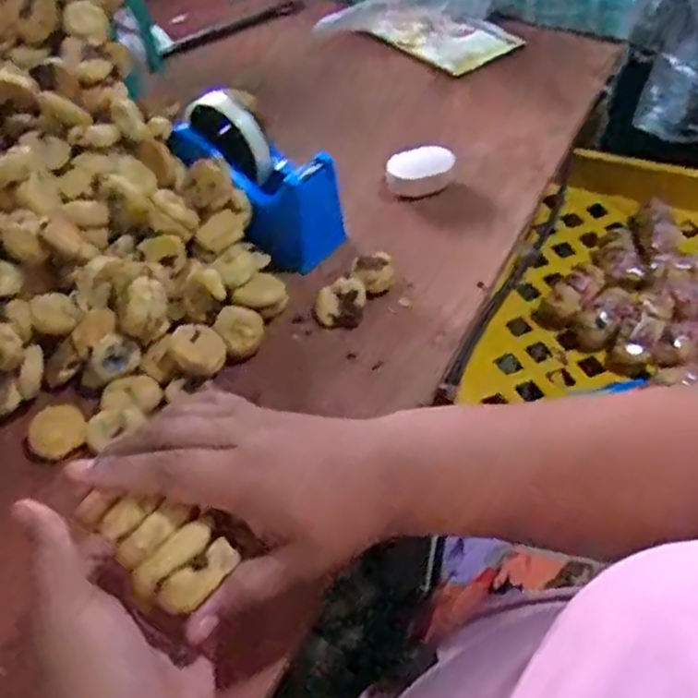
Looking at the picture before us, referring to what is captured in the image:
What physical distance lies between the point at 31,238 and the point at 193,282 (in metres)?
0.113

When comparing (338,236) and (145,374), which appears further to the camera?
(338,236)

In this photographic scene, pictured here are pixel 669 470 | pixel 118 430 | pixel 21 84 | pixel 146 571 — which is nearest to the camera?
pixel 146 571

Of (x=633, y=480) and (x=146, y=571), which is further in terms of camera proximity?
(x=633, y=480)

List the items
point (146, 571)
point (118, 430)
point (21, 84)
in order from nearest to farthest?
point (146, 571) → point (118, 430) → point (21, 84)

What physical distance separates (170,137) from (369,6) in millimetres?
347

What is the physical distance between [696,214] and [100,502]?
0.801m

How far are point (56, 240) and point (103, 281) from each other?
0.042m

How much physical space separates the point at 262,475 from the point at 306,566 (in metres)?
0.050

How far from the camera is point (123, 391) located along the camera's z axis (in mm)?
506

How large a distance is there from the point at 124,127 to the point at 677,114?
0.648m

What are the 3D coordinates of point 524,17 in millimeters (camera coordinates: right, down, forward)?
(197, -372, 807)

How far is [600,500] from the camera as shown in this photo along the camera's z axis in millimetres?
370

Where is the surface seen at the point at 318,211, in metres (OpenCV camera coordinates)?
(-0.024, -0.109, 0.572)

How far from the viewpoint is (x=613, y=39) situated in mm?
812

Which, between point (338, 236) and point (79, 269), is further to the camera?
point (338, 236)

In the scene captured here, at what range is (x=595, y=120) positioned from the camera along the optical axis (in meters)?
0.935

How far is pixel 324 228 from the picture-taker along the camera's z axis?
58.2cm

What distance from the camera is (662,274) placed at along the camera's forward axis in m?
0.791

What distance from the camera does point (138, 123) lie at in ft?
1.889

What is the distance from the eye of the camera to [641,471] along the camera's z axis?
0.366 meters

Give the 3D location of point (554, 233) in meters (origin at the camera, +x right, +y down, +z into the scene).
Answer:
(0.255, -0.144, 0.895)

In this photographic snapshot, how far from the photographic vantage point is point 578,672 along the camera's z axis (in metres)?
0.241
